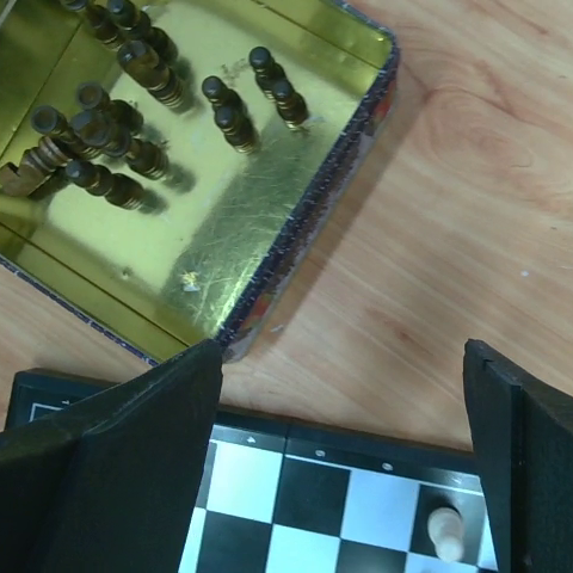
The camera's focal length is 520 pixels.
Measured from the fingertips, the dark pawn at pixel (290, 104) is 149mm away.
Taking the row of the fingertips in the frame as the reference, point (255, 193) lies above it.
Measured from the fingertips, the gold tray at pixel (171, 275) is 151mm away.
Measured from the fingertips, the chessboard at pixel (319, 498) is 120mm away.
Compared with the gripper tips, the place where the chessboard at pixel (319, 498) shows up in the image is lower.
